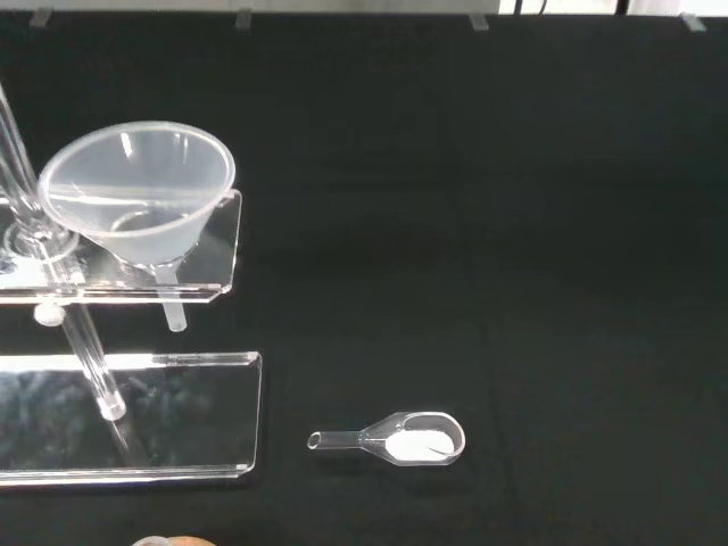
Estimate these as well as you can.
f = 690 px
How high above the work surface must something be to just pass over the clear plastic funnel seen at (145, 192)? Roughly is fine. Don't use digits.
twenty-one centimetres

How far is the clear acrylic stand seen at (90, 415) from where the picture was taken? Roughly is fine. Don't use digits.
forty-nine centimetres

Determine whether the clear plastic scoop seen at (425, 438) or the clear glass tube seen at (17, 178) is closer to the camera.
the clear glass tube

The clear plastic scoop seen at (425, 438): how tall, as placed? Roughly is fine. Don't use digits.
two centimetres

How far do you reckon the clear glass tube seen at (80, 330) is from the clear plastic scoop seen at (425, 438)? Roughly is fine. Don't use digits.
twenty-three centimetres

